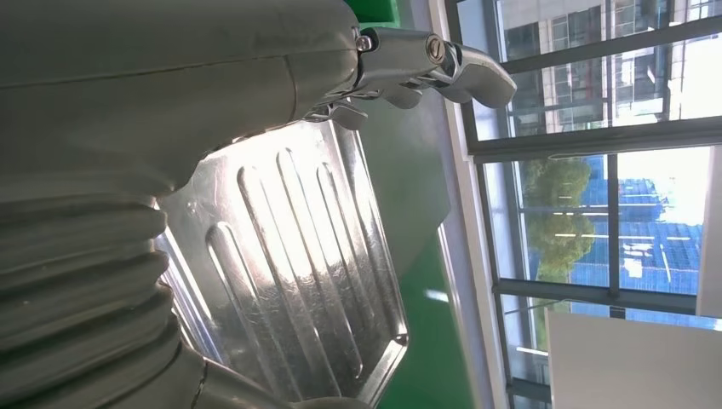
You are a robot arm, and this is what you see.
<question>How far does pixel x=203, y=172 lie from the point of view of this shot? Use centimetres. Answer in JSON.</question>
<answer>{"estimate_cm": 23.6}</answer>
